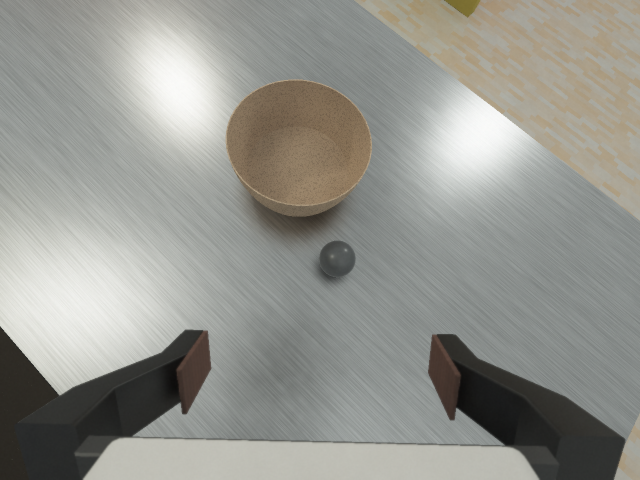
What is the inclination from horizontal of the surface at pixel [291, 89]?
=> Approx. 84°
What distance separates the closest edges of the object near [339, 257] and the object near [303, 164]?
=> Approx. 3.4 centimetres
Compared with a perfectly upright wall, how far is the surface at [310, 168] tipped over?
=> Approx. 90°
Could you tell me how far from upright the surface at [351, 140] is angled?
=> Approx. 15°
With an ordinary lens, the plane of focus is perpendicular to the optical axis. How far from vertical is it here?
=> Approx. 72°
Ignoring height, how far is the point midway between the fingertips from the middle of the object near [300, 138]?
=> Approx. 20.6 centimetres
